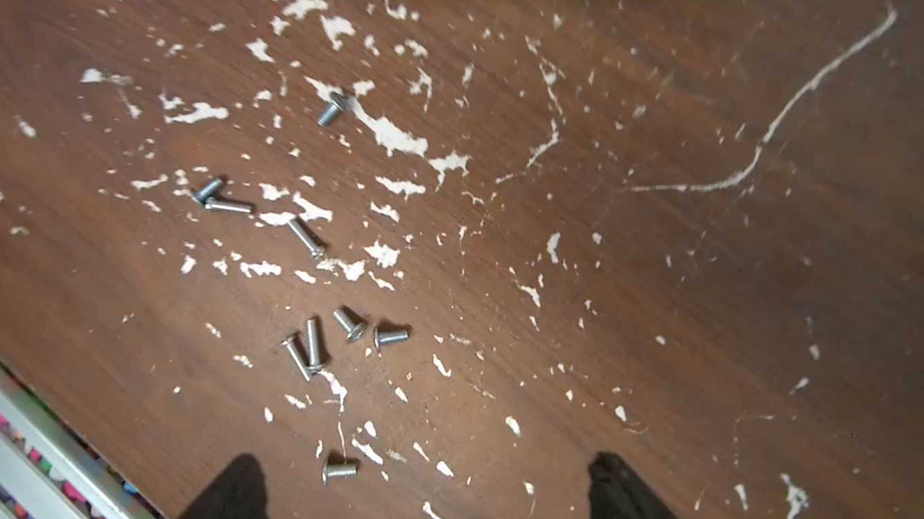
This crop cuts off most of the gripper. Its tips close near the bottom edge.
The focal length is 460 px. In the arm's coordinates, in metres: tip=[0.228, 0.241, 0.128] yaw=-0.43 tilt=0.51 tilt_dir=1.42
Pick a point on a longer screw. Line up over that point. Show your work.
Longer screw: pixel (302, 232)
Spot straight below the gripper: (465, 344)
Offset right in the image ≈ -0.080 m
Offset up in the image ≈ 0.049 m
Image right, in the arm's axes = (cos(yaw), sin(yaw)) = (cos(-0.43), sin(-0.43)) = (0.909, -0.417)
Image up, in the arm's axes = (-sin(yaw), cos(yaw)) = (0.417, 0.909)
Move = offset right × image right + offset up × image up = -0.080 × (0.909, -0.417) + 0.049 × (0.417, 0.909) = (-0.052, 0.078) m
New position = tip + move = (0.228, 0.241) + (-0.052, 0.078) = (0.176, 0.319) m
Length of the move = √((-0.052)² + 0.078²) = 0.094 m
Lined up to begin with (within 0.02 m)? 0.094 ≥ 0.02, so no
